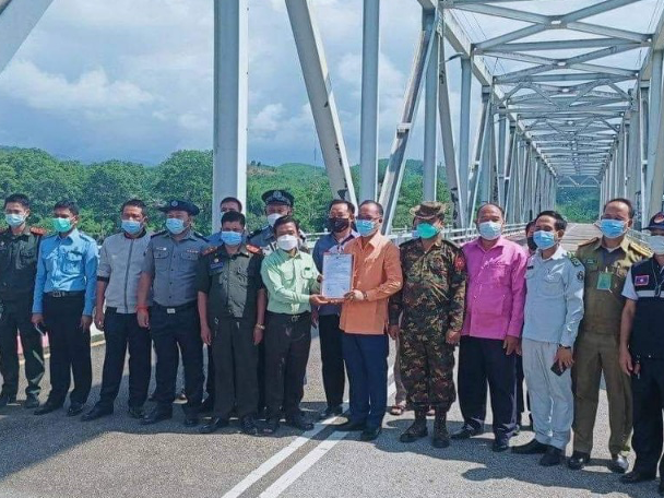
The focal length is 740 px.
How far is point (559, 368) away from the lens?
484cm

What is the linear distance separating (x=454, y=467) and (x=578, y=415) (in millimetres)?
912

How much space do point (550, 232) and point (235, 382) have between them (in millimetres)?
2579

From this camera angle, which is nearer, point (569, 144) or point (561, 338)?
point (561, 338)

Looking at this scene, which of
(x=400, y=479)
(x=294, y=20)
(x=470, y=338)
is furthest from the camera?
(x=294, y=20)

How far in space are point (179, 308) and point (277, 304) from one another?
833 millimetres

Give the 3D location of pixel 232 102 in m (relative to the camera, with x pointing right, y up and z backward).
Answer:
(-1.20, 1.77, -8.97)

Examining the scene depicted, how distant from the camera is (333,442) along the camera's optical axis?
5191 millimetres

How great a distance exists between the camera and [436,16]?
20.2m

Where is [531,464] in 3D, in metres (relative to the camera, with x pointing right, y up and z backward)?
(1.30, -1.41, -4.76)

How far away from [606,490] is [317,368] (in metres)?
3.94

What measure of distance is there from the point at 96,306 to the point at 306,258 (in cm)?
177

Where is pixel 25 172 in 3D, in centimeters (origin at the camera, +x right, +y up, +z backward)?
(-895, 225, -2197)

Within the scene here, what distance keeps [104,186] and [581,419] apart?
60.1 feet

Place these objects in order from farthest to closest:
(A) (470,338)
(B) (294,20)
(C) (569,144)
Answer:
(C) (569,144) > (B) (294,20) > (A) (470,338)

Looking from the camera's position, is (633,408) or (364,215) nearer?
(633,408)

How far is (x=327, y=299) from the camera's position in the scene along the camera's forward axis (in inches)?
217

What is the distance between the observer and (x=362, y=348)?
550 centimetres

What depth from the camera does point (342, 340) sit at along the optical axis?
5.72 m

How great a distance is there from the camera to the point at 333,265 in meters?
5.52

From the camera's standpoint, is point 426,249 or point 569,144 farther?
point 569,144

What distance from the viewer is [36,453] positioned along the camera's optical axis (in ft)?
16.1

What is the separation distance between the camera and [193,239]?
593cm
